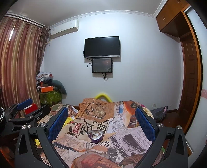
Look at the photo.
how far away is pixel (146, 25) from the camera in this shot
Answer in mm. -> Approx. 1224 millimetres
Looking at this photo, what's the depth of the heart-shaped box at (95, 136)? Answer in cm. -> Approx. 41.9 centimetres
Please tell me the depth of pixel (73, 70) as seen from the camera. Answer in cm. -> Approx. 170.6 centimetres
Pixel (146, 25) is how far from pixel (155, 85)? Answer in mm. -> Approx. 1421 millimetres
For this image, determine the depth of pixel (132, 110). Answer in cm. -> Approx. 78.6 centimetres
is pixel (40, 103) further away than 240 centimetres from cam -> No
